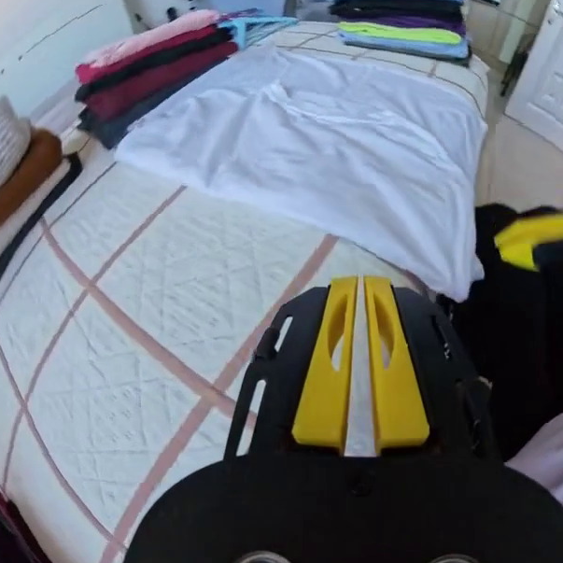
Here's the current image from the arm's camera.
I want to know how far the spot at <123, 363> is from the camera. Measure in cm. 21.4 cm.
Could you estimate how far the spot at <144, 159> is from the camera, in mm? 336 mm or so.
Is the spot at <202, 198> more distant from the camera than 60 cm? no
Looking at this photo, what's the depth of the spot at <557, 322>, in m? 0.193 m.
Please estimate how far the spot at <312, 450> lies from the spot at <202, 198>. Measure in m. That's roughly 0.285 m.
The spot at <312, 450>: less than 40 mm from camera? no
